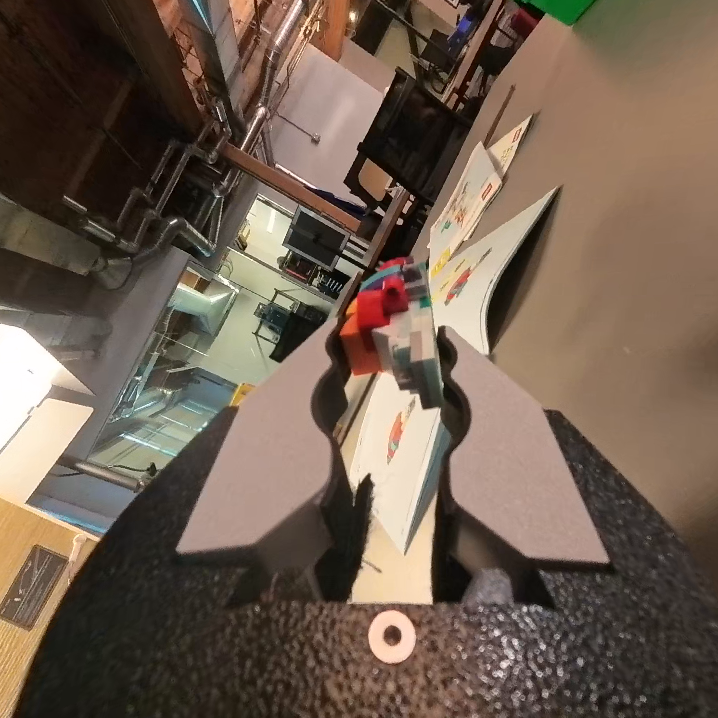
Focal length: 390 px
the grey table seen at (675, 255) range from camera ... 13 centimeters.
farther from lens, the spot at (354, 283) or the open instruction booklet seen at (470, 295) ... The spot at (354, 283).
the spot at (148, 109) camera distance ... 449 centimeters.
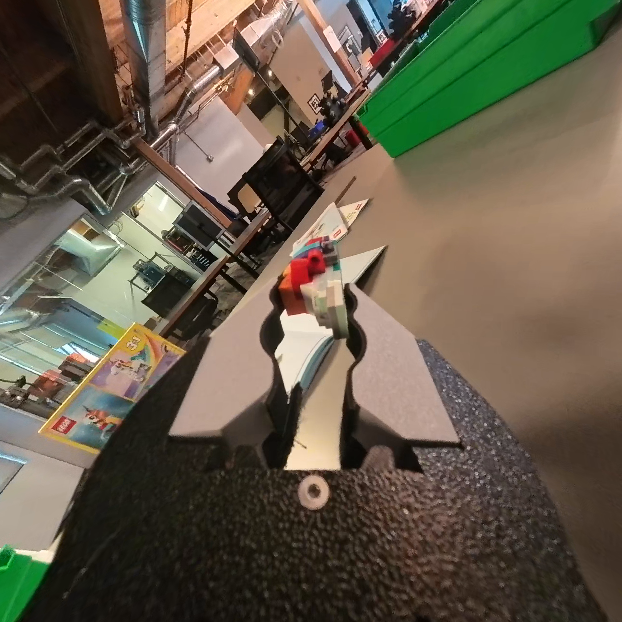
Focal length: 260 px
the yellow lego box seen at (111, 393) range from camera ... 41 centimeters.
farther from lens, the grey table seen at (505, 269) or the spot at (306, 225) ... The spot at (306, 225).
the spot at (174, 58) camera distance ... 444 centimeters.
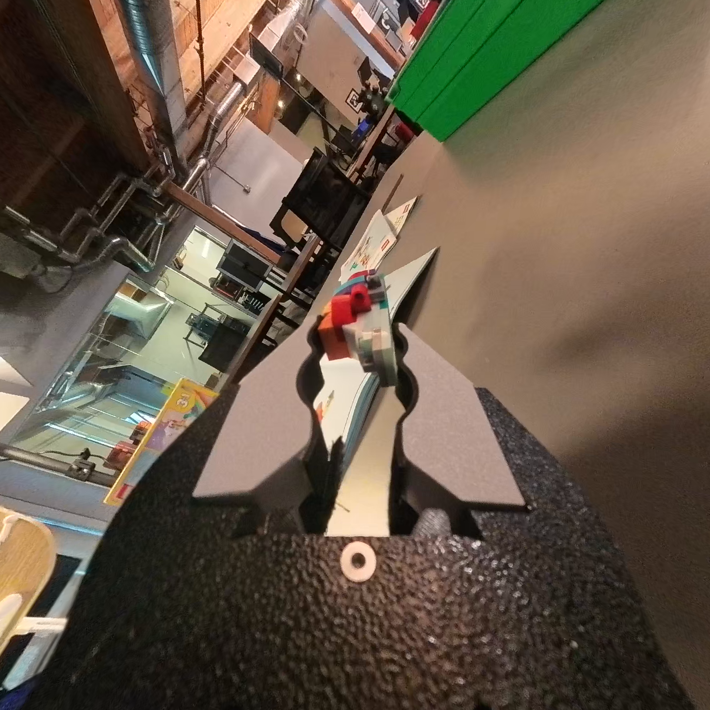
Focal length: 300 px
the open instruction booklet seen at (408, 282) range from camera ... 28 centimeters.
farther from lens, the spot at (222, 365) or the spot at (304, 252) ... The spot at (222, 365).
the spot at (388, 178) camera distance ... 68 centimeters.
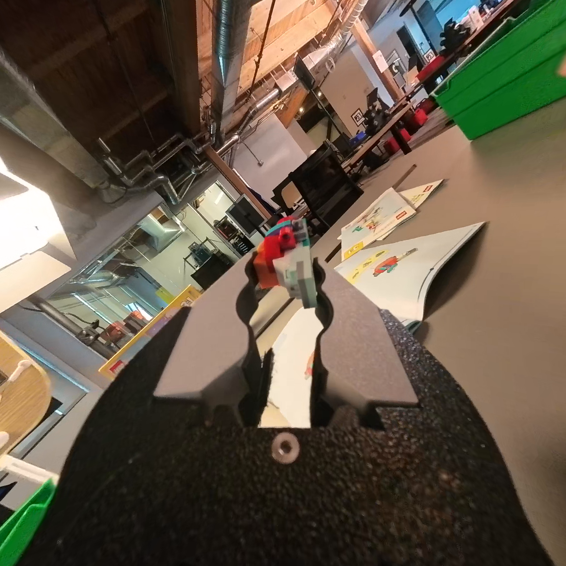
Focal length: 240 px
the spot at (272, 325) range from camera ... 41 centimeters.
farther from lens, the grey table seen at (490, 306) or the spot at (103, 196) ... The spot at (103, 196).
the spot at (396, 200) camera distance ... 41 centimeters.
